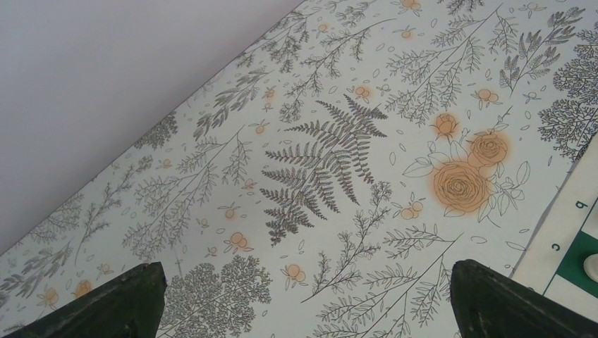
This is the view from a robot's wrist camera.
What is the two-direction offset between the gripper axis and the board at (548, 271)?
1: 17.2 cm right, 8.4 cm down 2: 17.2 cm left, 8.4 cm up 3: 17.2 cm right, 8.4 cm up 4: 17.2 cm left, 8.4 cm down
1
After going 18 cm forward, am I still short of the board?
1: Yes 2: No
2
